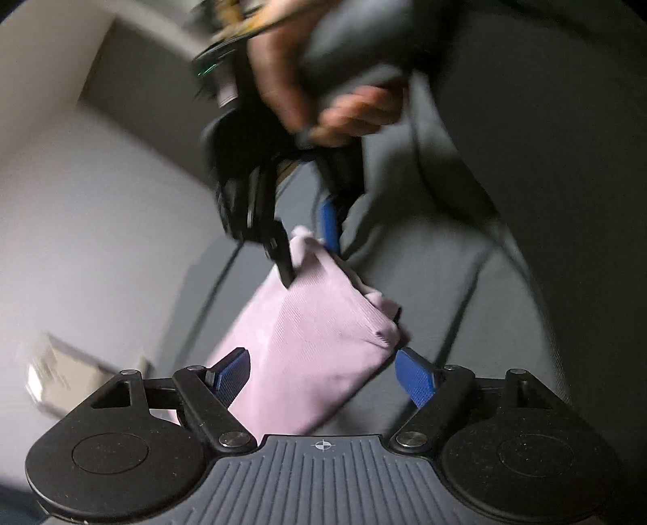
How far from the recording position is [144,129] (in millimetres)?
1851

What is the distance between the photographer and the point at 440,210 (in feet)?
0.69

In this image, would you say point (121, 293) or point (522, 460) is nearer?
point (522, 460)

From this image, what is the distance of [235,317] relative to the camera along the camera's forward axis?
383 millimetres

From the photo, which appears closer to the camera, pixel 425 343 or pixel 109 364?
pixel 425 343

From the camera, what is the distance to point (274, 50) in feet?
0.40

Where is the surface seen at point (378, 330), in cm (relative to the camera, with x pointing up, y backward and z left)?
(-3.3, -18.0, -3.8)

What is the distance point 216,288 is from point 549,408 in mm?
513

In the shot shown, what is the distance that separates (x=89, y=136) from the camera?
1.57 metres

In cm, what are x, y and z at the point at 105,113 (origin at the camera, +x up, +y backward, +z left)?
(134.5, -166.2, 173.3)

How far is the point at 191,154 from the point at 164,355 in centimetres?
202.9

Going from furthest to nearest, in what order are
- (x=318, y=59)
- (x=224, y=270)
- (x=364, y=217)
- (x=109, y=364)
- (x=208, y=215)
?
(x=208, y=215)
(x=109, y=364)
(x=224, y=270)
(x=364, y=217)
(x=318, y=59)

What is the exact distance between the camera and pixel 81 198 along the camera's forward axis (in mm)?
1462

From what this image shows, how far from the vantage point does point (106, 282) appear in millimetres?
1458

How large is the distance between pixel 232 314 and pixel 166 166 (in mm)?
2216

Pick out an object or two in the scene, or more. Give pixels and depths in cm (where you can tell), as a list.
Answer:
- folded pink garment (307, 355)
- grey sheet (485, 283): 15.6 cm

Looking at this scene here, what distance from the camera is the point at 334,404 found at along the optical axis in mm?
197

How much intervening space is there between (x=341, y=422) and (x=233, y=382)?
0.10 m
